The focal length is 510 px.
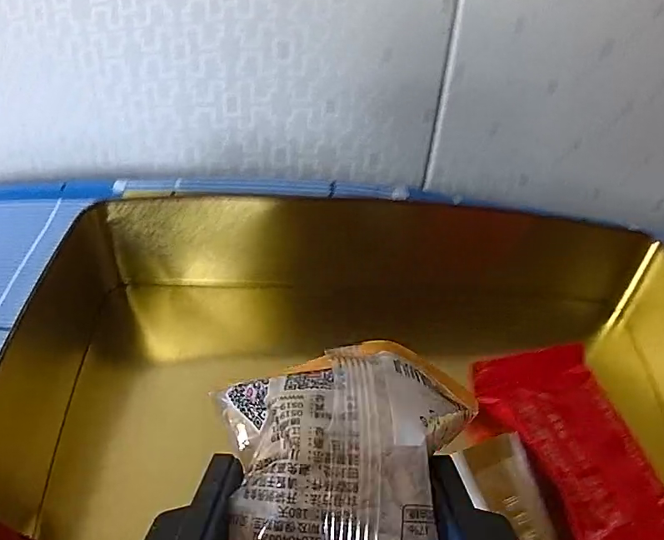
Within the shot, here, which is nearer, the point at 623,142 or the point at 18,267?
the point at 18,267

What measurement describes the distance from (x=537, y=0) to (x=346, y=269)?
0.204 m

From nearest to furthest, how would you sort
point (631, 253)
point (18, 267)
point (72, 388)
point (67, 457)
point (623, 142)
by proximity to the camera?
1. point (67, 457)
2. point (72, 388)
3. point (631, 253)
4. point (18, 267)
5. point (623, 142)

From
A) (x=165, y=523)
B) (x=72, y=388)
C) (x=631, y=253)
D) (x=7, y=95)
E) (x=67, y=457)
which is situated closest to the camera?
(x=165, y=523)

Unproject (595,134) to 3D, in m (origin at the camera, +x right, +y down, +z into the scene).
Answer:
(0.184, -0.100, 0.319)

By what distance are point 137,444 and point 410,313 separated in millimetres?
135

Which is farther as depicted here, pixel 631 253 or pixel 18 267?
pixel 18 267

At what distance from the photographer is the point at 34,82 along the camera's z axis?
289 millimetres

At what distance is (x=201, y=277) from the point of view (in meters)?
0.239

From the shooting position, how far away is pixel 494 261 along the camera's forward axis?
236 mm

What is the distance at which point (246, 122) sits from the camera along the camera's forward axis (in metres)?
0.322

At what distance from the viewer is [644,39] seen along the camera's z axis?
0.268 meters

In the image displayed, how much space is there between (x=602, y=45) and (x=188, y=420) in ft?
1.054

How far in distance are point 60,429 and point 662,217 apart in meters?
0.439

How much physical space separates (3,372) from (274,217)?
0.127 m

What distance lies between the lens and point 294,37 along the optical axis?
0.285m

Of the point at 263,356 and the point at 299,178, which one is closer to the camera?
the point at 263,356

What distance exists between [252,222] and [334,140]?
13.4 cm

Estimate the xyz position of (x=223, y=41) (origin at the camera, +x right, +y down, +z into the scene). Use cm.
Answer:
(-6.5, -14.0, 28.5)

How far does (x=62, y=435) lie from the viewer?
176mm

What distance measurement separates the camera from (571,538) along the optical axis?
0.147 metres

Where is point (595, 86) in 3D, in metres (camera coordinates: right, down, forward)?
(0.174, -0.128, 0.295)

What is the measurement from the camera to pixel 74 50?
279 mm
